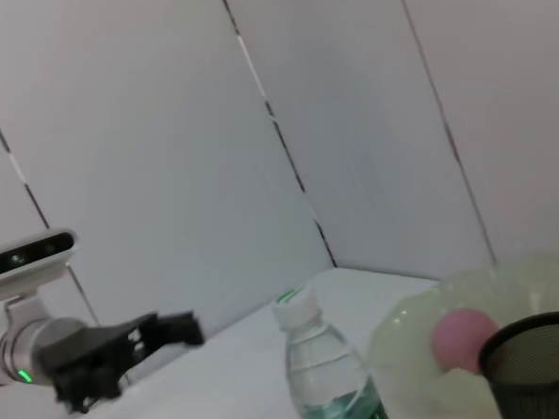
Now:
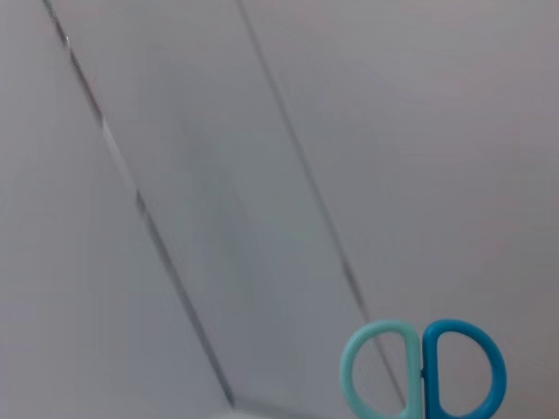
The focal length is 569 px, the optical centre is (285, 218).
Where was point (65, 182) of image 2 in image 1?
[201, 72]
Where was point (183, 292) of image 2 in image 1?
[297, 174]
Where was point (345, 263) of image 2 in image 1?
[445, 125]
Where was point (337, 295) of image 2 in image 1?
[436, 157]
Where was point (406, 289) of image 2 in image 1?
[500, 142]
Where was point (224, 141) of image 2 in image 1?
[341, 21]
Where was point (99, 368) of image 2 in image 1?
[227, 232]
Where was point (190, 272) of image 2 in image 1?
[304, 154]
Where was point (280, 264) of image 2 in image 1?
[386, 135]
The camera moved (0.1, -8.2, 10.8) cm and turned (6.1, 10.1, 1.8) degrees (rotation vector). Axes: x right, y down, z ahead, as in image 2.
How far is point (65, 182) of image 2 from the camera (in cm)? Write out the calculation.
In image 1: (201, 72)
Lens distortion: small
With the camera's turn undone = (201, 72) rotated by (-6.1, -10.1, -1.8) degrees = (94, 135)
Shift in y = 135 − 182 = -47 px
Pixels from centre = 135 − 218 = -83 px
Depth = (focal length × move down − pixels from centre × move ahead) ÷ shift = (569 × (-8.2) − (-83) × 10.8) ÷ (-47) = (-4665.8 − (-896.4)) ÷ (-47) = -3769.4 ÷ (-47) = 80.2 cm
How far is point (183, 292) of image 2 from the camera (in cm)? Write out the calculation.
In image 1: (297, 174)
Lens distortion: small
With the camera's turn undone = (297, 174) rotated by (-6.1, -10.1, -1.8) degrees = (196, 236)
Shift in y = 236 − 292 = -56 px
Pixels from centre = 236 − 218 = 18 px
Depth = (focal length × move down − pixels from centre × move ahead) ÷ shift = (569 × (-8.2) − 18 × 10.8) ÷ (-56) = (-4665.8 − 194.4) ÷ (-56) = -4860.2 ÷ (-56) = 86.8 cm
